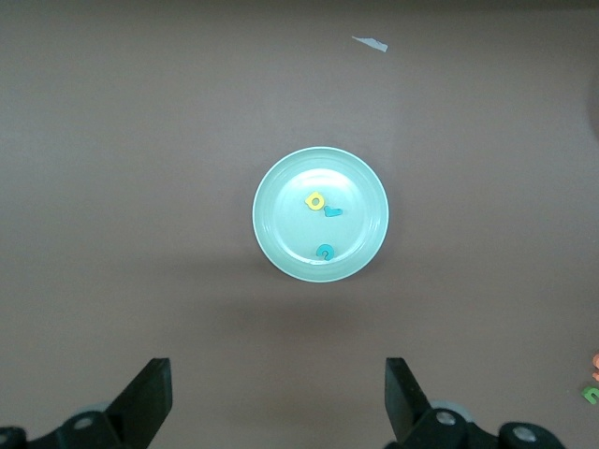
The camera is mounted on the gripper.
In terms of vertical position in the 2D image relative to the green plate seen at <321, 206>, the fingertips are further down.
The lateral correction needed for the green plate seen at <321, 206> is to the right.
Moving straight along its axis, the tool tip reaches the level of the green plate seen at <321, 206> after 38.4 centimeters.
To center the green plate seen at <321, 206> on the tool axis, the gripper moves 3.8 centimeters right and 6.2 centimeters up.
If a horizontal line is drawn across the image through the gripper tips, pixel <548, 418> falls below it.
